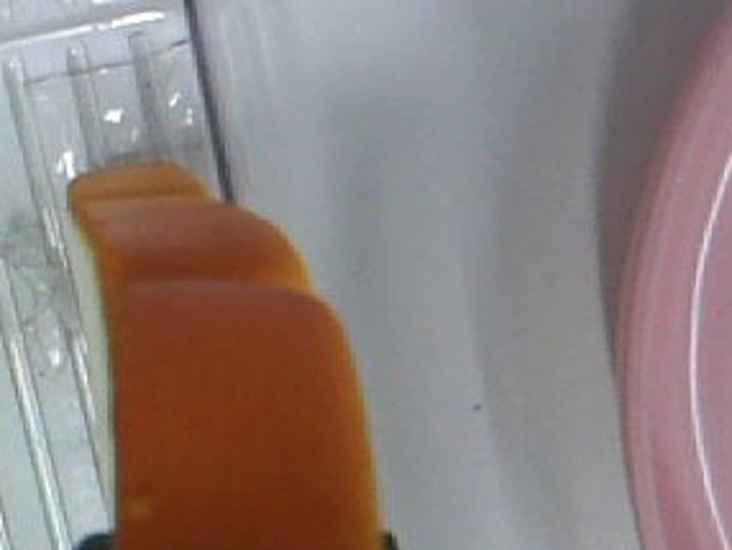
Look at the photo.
The camera sees pixel (502, 152) at a depth of 215 mm.
In the depth comparison of pixel (142, 492) and pixel (147, 139), the closer one is pixel (142, 492).
The z-distance from the camera to pixel (707, 65) is 190 mm.
The depth of pixel (113, 6) is 210 mm.
Straight-line distance, pixel (147, 139) to pixel (502, 152): 60 mm.
The real-world distance between pixel (142, 492) and pixel (113, 6) is approximately 141 mm.
In camera coordinates, pixel (31, 507) has a depth of 222 mm.
Along the camera's viewing axis, pixel (728, 400) is 211 mm out.
